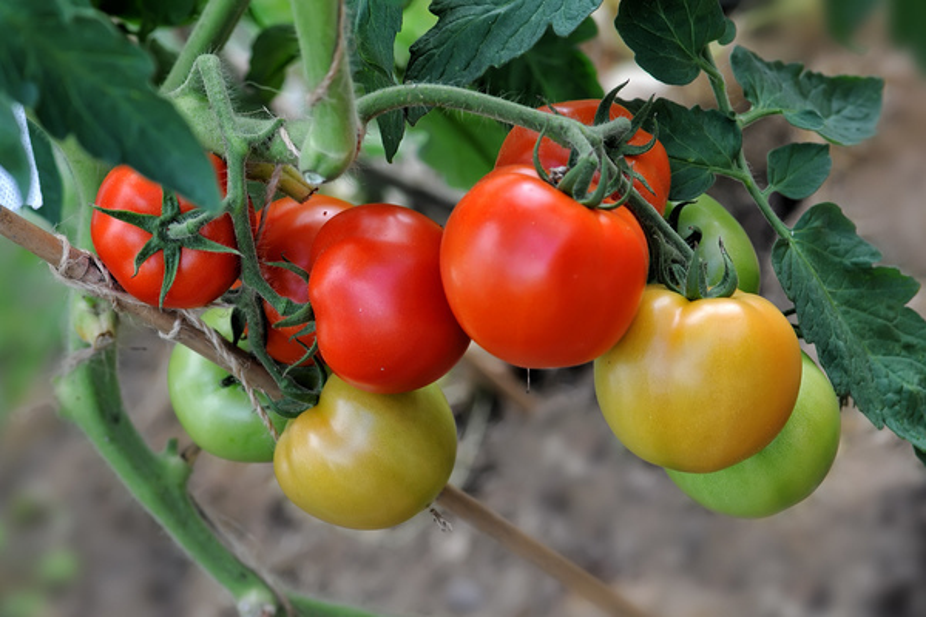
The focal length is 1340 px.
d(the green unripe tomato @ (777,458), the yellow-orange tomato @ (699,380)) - 7.9 centimetres
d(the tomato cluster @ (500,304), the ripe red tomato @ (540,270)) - 1.7 centimetres
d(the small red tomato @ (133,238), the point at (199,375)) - 12.5 centimetres
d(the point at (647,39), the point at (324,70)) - 15.9 centimetres
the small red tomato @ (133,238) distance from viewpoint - 46.1 centimetres
